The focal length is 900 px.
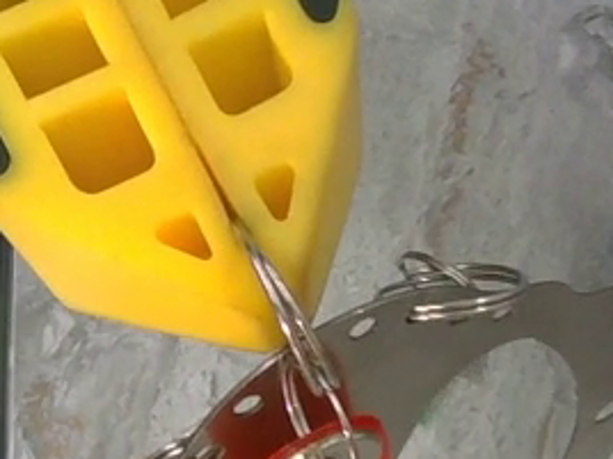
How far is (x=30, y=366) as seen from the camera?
0.336 meters

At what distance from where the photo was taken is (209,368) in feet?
1.067

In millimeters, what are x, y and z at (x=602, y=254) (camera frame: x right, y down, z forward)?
(113, 10, 334)

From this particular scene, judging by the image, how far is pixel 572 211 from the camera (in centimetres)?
34.8

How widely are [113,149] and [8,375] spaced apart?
0.252m

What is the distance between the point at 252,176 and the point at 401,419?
4.9 cm

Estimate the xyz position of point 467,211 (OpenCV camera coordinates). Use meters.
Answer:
(0.065, -0.007, 0.355)

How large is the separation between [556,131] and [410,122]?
0.062 metres

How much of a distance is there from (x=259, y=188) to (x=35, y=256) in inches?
1.09

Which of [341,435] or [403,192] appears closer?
[341,435]

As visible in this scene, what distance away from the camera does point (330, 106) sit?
108 millimetres

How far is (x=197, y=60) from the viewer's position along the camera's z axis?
108 millimetres

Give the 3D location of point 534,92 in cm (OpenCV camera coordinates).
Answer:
(10.0, -6.0, 39.0)

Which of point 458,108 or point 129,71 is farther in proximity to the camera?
point 458,108

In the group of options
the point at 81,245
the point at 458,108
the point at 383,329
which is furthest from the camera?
the point at 458,108

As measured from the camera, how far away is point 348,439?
0.403ft

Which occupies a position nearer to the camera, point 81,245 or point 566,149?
point 81,245

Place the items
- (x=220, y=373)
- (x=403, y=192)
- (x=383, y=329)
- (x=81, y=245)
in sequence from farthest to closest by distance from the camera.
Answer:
(x=403, y=192)
(x=220, y=373)
(x=383, y=329)
(x=81, y=245)

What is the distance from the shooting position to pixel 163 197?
103 millimetres

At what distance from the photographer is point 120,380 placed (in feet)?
1.074

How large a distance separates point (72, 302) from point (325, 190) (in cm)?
3.5

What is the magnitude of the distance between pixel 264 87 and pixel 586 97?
301 millimetres

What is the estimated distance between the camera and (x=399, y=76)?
1.336 feet
